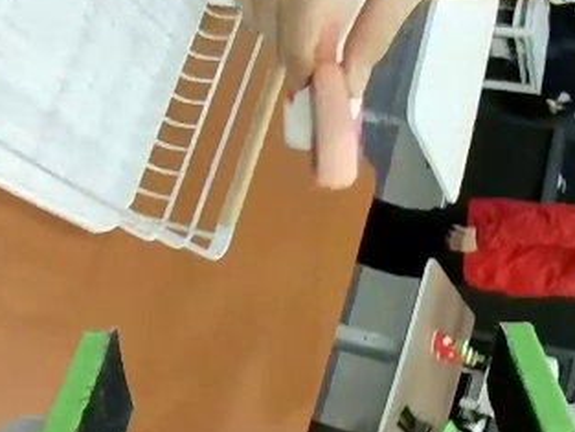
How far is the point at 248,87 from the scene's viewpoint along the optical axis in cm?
80.5

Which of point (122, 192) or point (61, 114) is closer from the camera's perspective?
point (61, 114)

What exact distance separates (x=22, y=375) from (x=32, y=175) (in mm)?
180

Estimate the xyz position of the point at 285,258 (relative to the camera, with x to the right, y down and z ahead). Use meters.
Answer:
(-0.003, 0.063, 0.983)

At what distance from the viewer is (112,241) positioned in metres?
0.63

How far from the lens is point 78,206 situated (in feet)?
1.90

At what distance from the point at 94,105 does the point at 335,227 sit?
0.63 meters

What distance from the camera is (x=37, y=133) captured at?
522 millimetres

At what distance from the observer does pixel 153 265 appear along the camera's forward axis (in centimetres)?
69.8

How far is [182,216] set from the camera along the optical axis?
0.73 meters

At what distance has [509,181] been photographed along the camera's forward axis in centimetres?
528.3

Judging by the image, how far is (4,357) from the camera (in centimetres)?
52.9

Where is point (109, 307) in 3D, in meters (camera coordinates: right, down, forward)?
(-0.177, 0.093, 0.645)

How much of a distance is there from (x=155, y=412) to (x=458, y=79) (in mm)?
1155

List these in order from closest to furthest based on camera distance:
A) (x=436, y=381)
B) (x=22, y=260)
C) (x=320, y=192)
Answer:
(x=22, y=260), (x=320, y=192), (x=436, y=381)

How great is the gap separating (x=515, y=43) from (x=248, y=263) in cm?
417.7

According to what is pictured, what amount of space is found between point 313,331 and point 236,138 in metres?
0.45

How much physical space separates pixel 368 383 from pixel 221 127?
2587 mm

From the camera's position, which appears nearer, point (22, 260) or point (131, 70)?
point (22, 260)

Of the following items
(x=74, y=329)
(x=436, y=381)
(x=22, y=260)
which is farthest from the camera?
(x=436, y=381)

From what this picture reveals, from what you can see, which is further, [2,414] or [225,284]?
[225,284]

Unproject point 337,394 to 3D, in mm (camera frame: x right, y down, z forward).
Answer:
(241, 883, 3213)

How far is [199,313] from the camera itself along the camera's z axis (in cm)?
79.8
